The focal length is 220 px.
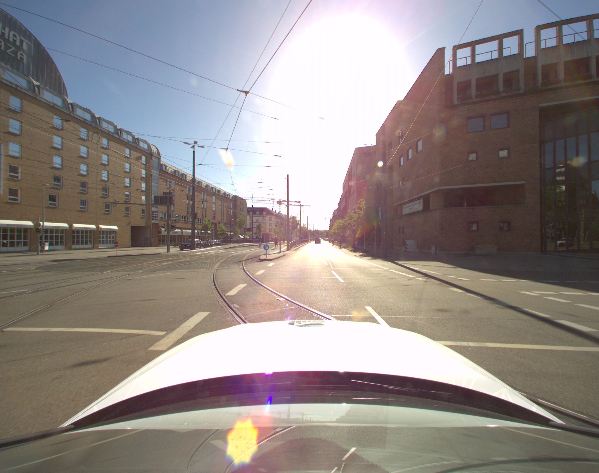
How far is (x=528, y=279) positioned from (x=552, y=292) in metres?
2.94

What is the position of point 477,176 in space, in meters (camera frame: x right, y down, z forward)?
(16.28, -5.42, 21.01)

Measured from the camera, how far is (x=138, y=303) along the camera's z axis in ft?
17.9

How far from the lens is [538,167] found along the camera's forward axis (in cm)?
1959

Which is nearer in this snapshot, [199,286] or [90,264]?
[199,286]

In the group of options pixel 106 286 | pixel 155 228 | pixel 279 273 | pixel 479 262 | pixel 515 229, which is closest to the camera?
pixel 106 286

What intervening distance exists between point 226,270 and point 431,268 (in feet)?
38.1

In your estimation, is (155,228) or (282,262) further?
(155,228)

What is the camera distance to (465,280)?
8.87 meters

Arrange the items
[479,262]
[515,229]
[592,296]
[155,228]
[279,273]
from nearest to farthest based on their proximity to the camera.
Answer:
1. [592,296]
2. [279,273]
3. [479,262]
4. [515,229]
5. [155,228]

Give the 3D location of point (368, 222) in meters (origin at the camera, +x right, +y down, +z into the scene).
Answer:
(7.93, -1.49, 27.38)

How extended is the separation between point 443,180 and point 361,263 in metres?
13.4

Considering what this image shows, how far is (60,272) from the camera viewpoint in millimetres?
11419

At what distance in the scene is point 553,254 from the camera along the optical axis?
18.6 metres

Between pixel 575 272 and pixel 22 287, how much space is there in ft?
77.1

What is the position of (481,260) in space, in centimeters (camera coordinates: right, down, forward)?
(1316, 182, 1657)

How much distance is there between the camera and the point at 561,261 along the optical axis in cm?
1509

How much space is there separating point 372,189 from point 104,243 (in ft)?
167

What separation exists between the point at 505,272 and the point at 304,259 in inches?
486

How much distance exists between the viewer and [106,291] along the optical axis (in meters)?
7.14

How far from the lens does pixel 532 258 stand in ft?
55.9

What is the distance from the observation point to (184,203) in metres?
60.3

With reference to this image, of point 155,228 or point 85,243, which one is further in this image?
point 155,228
